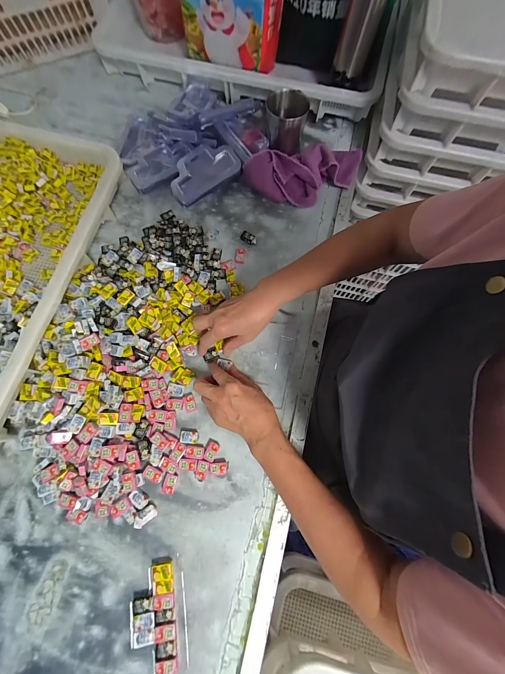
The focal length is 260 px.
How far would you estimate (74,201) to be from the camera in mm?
493

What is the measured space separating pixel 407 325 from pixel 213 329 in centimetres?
24.4

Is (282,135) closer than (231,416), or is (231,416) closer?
(231,416)

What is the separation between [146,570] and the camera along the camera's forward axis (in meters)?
0.371

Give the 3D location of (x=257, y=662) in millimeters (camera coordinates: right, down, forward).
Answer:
(6, 423, 346)

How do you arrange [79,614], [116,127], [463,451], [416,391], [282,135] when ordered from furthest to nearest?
1. [116,127]
2. [282,135]
3. [79,614]
4. [416,391]
5. [463,451]

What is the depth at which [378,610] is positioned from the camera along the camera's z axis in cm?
25.6

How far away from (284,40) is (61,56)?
22.79 inches

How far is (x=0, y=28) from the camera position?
0.580 metres

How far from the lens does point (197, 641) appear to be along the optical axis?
1.162ft

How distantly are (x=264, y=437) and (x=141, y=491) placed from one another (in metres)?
0.208

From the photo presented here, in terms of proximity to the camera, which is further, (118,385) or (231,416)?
(118,385)

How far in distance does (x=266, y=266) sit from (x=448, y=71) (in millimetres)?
386

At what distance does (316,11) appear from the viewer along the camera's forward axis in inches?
19.17

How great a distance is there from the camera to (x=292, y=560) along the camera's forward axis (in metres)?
0.523

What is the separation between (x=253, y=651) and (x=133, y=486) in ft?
0.871

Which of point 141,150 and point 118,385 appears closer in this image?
point 118,385

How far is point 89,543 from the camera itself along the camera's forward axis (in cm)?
37.6

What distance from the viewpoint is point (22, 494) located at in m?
0.389

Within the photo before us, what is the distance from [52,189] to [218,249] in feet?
1.088

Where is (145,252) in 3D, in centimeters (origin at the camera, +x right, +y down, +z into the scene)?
(-19.6, -15.6, 48.1)

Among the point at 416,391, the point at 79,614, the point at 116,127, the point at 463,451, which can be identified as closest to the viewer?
the point at 463,451

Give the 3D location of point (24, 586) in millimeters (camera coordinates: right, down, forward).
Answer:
(-313, 341, 361)
